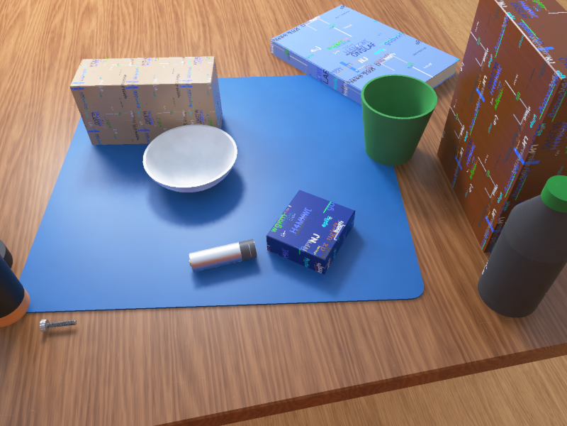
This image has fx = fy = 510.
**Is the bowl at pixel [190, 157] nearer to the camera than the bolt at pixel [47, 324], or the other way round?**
bolt

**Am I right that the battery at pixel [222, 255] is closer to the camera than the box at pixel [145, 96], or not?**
Yes.

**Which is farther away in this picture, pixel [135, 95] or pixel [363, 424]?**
pixel [363, 424]

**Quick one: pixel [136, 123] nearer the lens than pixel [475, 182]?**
No.

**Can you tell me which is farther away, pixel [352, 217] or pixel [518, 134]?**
pixel [352, 217]

